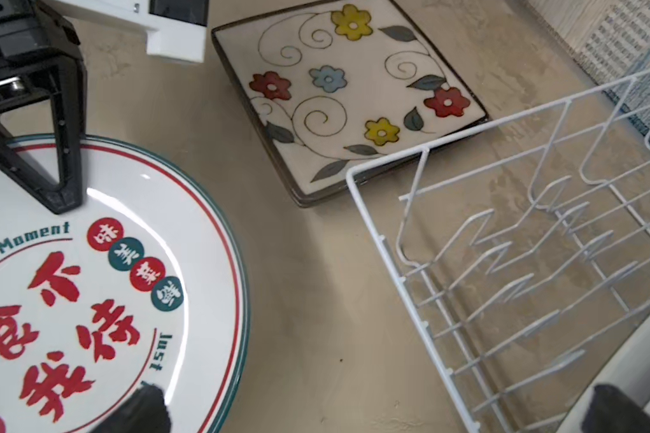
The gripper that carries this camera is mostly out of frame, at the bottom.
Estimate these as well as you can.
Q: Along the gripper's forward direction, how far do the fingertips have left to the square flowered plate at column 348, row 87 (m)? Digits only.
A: 0.366
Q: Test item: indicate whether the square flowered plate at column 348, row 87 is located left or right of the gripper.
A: left
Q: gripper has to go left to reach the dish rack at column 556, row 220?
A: No.
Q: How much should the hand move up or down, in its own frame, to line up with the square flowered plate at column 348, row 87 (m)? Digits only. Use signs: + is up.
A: -0.035
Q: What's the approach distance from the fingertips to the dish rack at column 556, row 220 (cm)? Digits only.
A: 30.9
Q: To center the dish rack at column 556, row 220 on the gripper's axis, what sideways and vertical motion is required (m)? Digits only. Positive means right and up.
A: 0.178, -0.147
